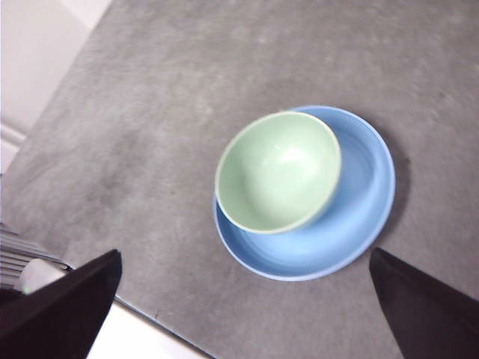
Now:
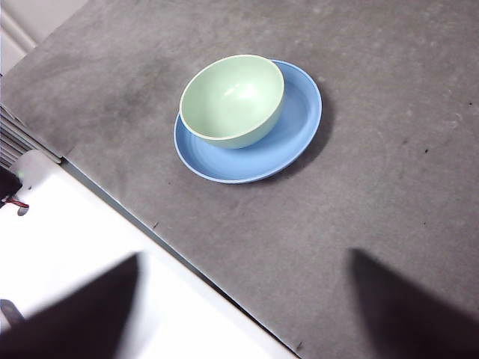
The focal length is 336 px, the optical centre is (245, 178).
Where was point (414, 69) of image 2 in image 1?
[374, 73]
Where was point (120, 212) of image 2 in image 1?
[121, 308]
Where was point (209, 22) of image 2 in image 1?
[165, 82]
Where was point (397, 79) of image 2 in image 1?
[359, 90]
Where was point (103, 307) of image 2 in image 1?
on the gripper
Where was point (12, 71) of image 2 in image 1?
[2, 182]
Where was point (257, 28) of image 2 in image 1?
[210, 75]
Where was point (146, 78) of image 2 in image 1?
[118, 157]
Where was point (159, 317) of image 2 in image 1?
out of view
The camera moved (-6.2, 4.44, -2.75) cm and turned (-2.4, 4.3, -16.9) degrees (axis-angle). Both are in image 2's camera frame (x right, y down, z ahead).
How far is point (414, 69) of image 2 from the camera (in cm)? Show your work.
Match in image 1: (374, 73)
Lens distortion: small
Without the rotation = (374, 73) rotated by (2.4, -4.3, 16.9) degrees = (374, 99)
Shift in x = 374 − 414 = -40 px
Pixels from centre = 374 − 245 = 129 px
Depth = (focal length × move right − pixels from centre × move ahead) / shift = (336 × (-6.2) − 129 × (-2.75)) / (-40) = (-2083.2 − (-354.75)) / (-40) = -1728.45 / (-40) = 43.2 cm
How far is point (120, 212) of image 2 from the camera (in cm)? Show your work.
Match in image 1: (121, 308)
Lens distortion: small
Without the rotation = (121, 308) rotated by (2.4, -4.3, 16.9) degrees = (62, 250)
Shift in x = 62 − 120 = -58 px
Pixels from centre = 62 − 245 = -183 px
Depth = (focal length × move right − pixels from centre × move ahead) / shift = (336 × (-6.2) − (-183) × (-2.75)) / (-58) = (-2083.2 − 503.25) / (-58) = -2586.45 / (-58) = 44.6 cm
